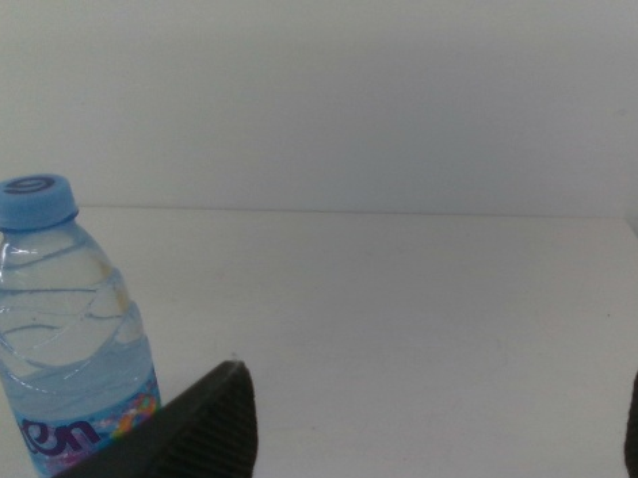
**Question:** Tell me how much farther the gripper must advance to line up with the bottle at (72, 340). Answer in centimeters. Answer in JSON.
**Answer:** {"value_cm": 13.8}

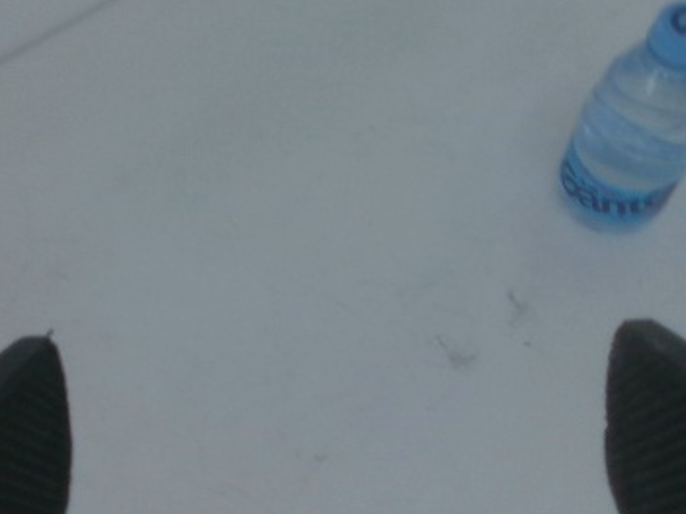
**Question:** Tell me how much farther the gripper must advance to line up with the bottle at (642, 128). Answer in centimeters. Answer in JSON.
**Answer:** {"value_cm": 32.8}

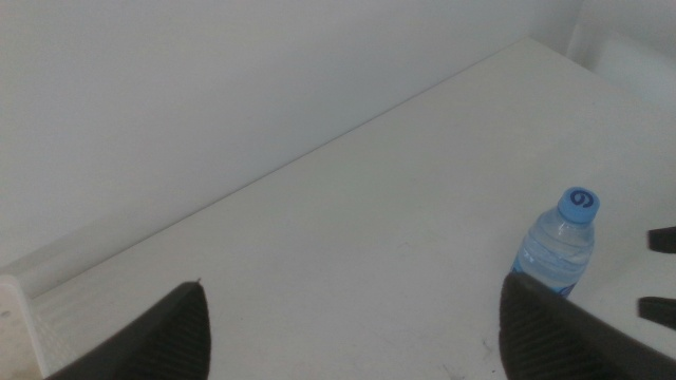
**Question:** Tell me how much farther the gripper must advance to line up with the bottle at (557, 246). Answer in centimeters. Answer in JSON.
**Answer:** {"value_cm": 29.8}

